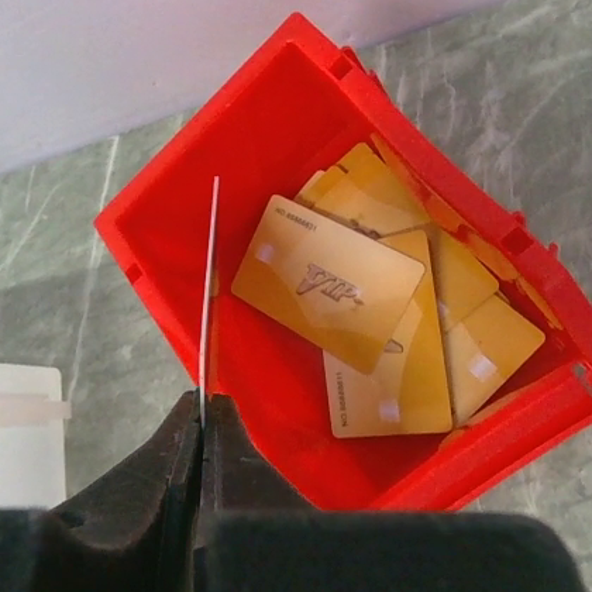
I'm wondering whether the tan-orange credit card near [326, 279] is less wide than 100 mm. yes
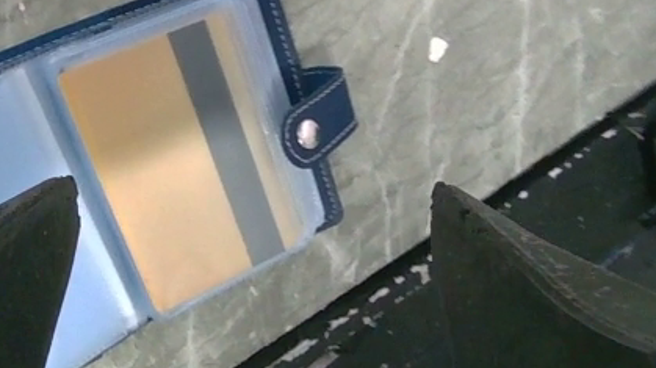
I'm wondering whether the tan credit card near [163, 104] is less wide than 40 mm. no
